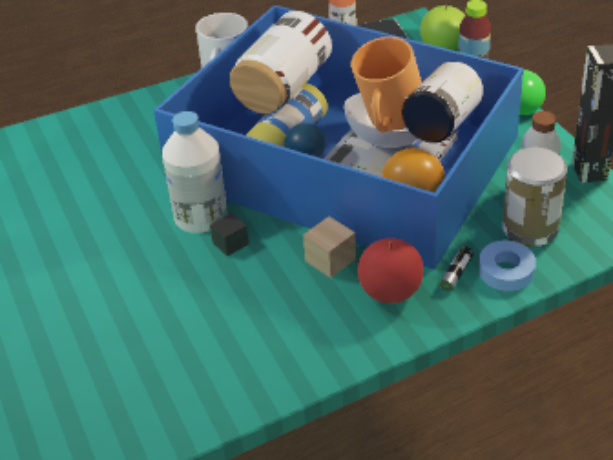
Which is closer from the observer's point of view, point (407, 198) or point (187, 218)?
point (407, 198)

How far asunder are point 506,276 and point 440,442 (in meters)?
0.748

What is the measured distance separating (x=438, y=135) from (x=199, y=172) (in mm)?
303

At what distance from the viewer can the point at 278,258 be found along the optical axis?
49.99 inches

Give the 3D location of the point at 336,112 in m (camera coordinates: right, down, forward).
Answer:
(0.044, -0.175, 1.486)

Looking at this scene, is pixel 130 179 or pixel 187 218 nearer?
pixel 187 218

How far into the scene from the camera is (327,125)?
1464mm

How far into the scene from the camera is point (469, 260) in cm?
122.9

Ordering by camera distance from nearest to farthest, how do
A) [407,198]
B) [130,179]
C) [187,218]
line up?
[407,198] < [187,218] < [130,179]

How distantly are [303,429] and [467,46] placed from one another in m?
0.806

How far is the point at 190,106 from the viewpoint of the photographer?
4.522 feet

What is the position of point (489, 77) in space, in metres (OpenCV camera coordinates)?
(0.257, -0.214, 1.374)

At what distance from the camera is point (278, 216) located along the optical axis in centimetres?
132.3

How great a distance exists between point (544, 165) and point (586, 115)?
130 mm

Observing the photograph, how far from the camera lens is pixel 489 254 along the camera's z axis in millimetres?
1221

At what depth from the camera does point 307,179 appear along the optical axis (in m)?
1.249

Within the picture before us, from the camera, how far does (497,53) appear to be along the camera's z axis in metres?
2.809
